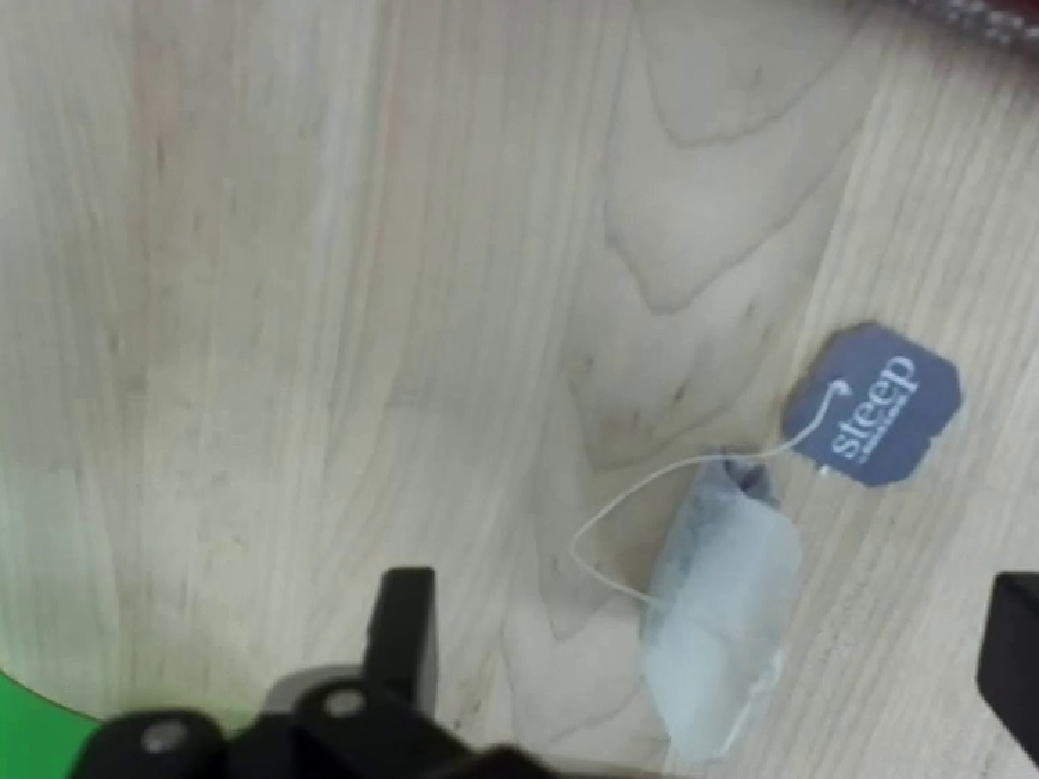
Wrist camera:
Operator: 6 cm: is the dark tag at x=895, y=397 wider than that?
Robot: Nope
